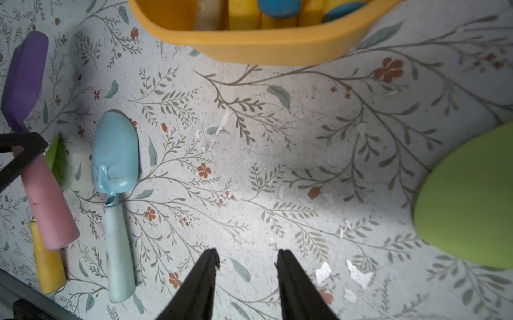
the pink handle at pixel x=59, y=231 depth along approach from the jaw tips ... 0.08 m
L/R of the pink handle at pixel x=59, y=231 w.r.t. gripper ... left
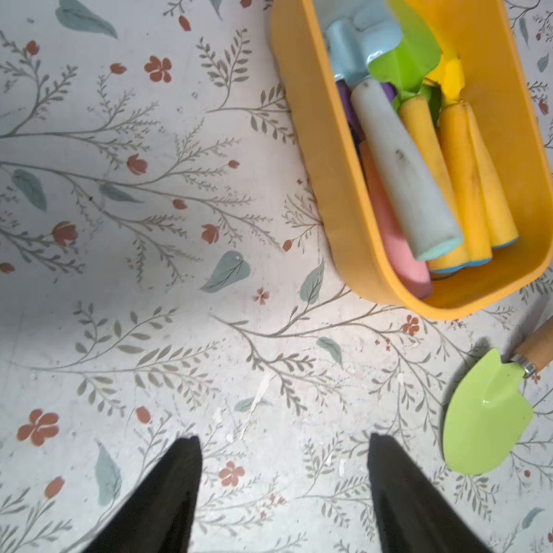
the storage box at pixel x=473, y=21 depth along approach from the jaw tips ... 0.22 m
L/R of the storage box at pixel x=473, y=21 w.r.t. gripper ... right
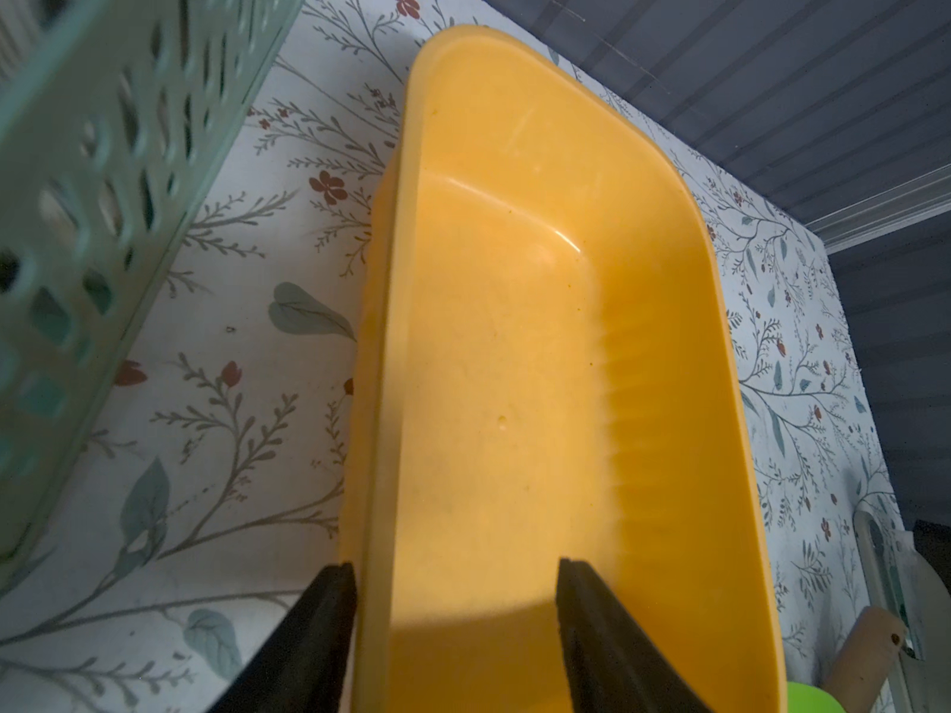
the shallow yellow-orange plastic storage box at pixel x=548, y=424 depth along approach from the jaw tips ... 0.10 m
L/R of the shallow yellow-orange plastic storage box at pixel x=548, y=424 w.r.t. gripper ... right
